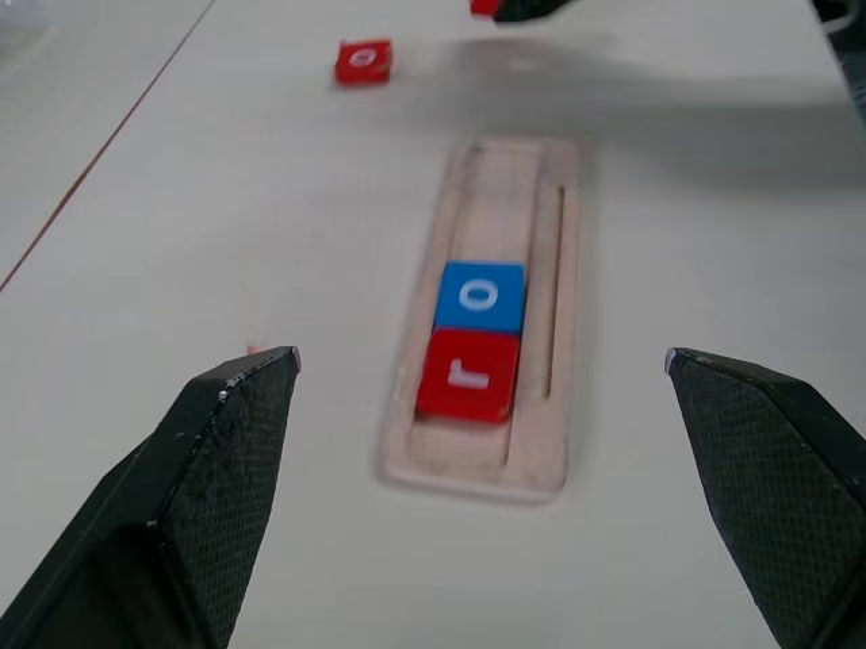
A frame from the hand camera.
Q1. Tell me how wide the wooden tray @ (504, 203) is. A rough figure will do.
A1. 6 cm

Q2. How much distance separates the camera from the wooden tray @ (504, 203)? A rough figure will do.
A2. 23 cm

